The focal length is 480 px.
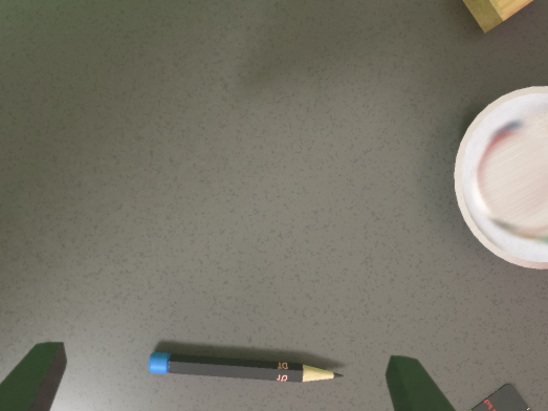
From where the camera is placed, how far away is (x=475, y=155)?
0.23m

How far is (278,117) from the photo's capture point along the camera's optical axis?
22.3 cm

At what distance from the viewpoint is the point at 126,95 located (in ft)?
0.70

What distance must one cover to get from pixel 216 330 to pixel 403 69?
0.491 feet

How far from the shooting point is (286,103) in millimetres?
223

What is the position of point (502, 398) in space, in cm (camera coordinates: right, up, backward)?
(10.7, -9.1, -23.4)

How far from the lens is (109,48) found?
0.700 ft

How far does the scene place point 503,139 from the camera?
9.10 inches

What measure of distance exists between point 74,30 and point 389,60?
146 millimetres

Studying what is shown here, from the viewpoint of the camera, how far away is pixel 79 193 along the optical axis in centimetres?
21.2

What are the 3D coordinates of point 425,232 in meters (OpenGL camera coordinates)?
(0.071, -0.013, -0.231)

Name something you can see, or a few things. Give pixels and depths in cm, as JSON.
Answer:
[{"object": "pencil", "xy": [236, 368], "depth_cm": 21.2}, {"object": "bowl", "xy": [539, 177], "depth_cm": 23.3}]

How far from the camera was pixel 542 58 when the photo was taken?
9.36 inches

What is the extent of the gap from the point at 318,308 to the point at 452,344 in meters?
0.07
